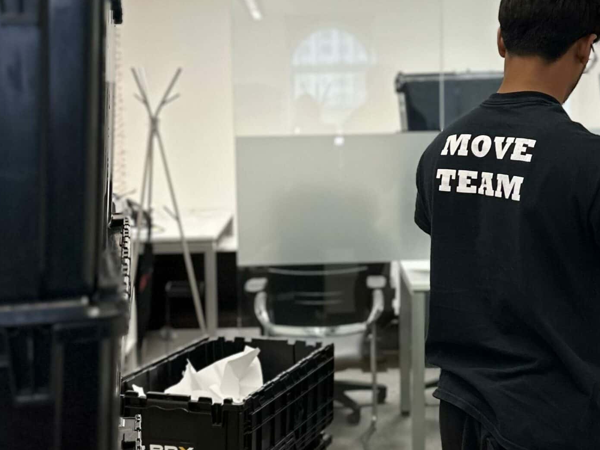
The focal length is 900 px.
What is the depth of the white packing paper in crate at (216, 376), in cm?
250.6
